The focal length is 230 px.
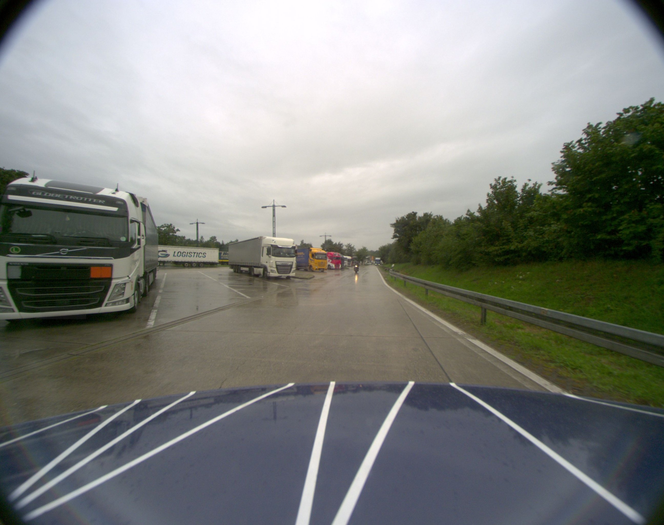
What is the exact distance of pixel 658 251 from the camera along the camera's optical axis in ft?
18.0

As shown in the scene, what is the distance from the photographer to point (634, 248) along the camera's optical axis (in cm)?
582

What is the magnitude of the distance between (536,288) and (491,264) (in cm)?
521

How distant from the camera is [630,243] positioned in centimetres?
605

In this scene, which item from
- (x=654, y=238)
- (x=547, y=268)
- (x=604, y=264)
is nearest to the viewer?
(x=654, y=238)

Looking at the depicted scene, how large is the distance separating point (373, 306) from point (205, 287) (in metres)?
11.8

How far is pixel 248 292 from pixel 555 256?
13996 millimetres

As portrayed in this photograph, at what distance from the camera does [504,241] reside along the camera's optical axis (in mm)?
11031

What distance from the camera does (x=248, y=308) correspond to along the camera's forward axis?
8.81 m

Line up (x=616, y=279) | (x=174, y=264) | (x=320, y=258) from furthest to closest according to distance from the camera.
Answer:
(x=174, y=264) → (x=320, y=258) → (x=616, y=279)

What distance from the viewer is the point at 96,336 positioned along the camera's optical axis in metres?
5.58

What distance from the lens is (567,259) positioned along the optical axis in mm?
7864

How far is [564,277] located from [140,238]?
47.8ft

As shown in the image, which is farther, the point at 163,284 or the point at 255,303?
the point at 163,284

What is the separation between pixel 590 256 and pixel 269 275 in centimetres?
1946

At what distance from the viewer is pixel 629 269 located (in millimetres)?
6237

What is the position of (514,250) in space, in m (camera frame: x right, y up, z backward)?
(8.44, 0.66, -10.87)

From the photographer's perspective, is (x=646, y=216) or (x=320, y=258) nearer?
(x=646, y=216)

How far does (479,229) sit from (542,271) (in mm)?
3387

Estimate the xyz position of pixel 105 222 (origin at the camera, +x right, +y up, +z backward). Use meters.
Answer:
(-6.20, 1.17, -6.35)

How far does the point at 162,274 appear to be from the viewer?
25489 mm

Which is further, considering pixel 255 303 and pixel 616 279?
pixel 255 303

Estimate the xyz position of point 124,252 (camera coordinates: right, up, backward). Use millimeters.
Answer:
(-5705, 332, -6382)
